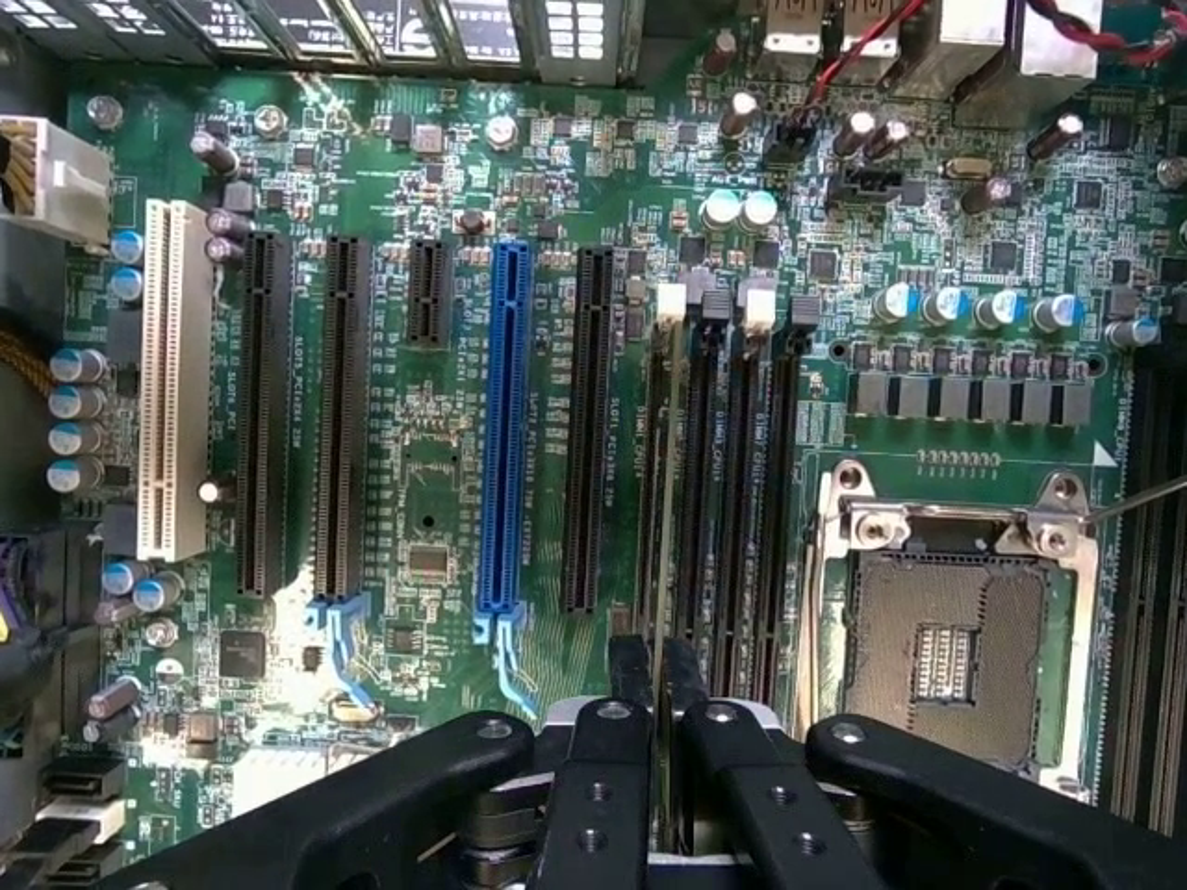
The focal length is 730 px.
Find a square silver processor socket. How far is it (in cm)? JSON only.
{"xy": [946, 649], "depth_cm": 18.7}
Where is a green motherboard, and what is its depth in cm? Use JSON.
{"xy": [429, 483], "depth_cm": 18.5}
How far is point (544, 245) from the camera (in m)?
0.183
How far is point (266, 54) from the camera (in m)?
0.175
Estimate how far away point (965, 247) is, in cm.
18.3
